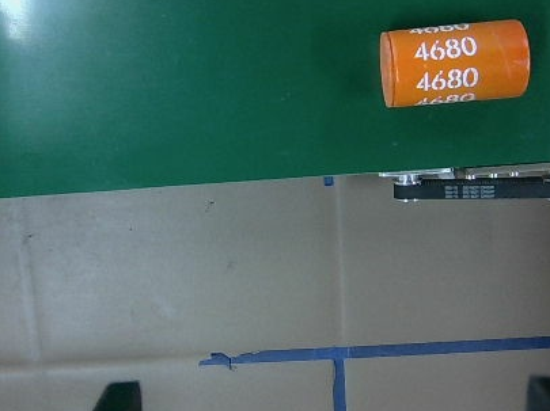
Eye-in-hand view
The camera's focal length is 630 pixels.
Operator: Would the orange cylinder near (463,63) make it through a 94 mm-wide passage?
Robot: yes
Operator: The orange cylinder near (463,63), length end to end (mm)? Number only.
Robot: 86
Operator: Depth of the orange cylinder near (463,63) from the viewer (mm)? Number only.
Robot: 369
